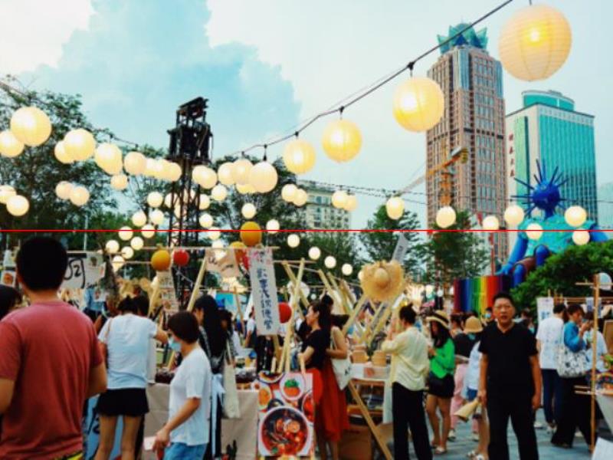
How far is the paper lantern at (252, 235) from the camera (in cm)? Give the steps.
Edges: (250, 221), (250, 246)
Physical span ≈ 27.9 cm
Span in pixels = 246 - 221 = 25 px
Focal length ≈ 570 px
Depth = focal length * physical span / span in pixels = 570 * 27.9 / 25 = 636.1 cm
